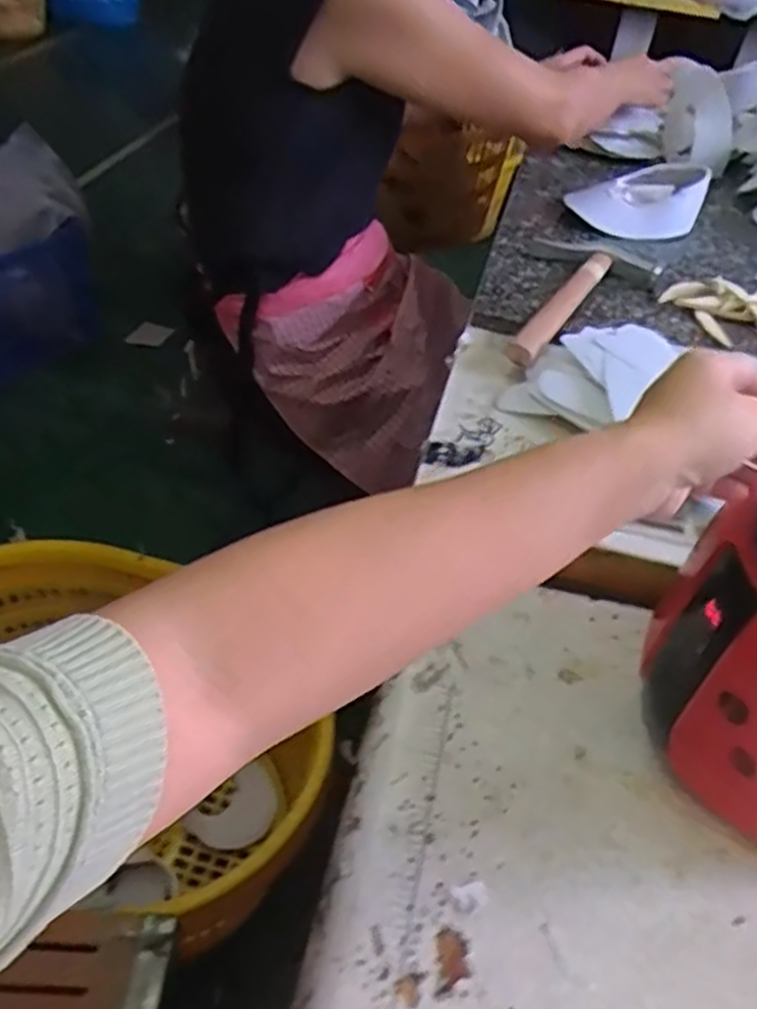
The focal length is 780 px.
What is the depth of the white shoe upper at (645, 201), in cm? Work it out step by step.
Opposite edges: (562, 201), (704, 201)
Physical size ≈ 17.5 cm
Size in the image = 704 − 562 = 142 px
Depth = focal length × physical size / size in the image = 780 × 17.5 / 142 = 96.1 cm
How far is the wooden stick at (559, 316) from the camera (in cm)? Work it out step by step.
Opposite edges: (606, 255), (512, 361)
Physical size ≈ 14.1 cm
Size in the image = √((606 − 512)² + (361 − 255)²) = 142 px
Depth = focal length × physical size / size in the image = 780 × 14.1 / 142 = 77.5 cm
